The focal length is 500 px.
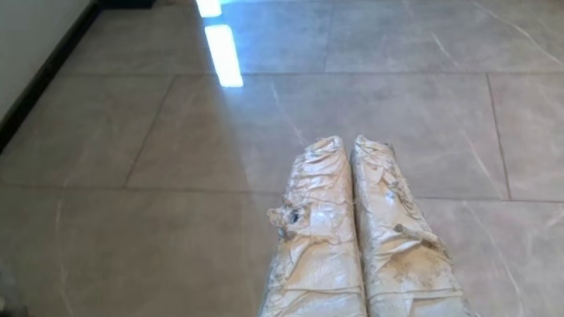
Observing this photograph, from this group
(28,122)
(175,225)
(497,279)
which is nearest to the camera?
(497,279)

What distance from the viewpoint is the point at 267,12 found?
1.560 meters

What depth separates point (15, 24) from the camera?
1316 mm

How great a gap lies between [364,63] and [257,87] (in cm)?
28.6

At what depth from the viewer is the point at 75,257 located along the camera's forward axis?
3.273 feet

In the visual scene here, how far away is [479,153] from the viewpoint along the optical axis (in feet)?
3.443

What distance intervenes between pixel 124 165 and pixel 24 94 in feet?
1.334

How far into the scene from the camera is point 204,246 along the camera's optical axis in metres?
0.975

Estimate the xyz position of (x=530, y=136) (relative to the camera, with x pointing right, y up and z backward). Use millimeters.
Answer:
(537, 49, -1063)

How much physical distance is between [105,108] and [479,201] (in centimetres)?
94.5

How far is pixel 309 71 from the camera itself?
132.1 centimetres

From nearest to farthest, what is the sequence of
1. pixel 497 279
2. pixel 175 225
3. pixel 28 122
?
pixel 497 279 → pixel 175 225 → pixel 28 122

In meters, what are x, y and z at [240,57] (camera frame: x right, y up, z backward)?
(-0.115, 0.279, -1.408)

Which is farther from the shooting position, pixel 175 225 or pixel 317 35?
pixel 317 35

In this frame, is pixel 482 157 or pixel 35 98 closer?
pixel 482 157

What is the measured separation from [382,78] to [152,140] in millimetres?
587

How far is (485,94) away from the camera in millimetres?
1172

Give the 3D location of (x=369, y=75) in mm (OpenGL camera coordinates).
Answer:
(222, 211, -1278)

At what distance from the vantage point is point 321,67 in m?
1.330

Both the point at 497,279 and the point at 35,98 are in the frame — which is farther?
the point at 35,98

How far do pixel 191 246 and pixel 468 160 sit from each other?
596 millimetres

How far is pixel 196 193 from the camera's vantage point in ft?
3.531

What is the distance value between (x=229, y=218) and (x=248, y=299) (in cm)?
19.0
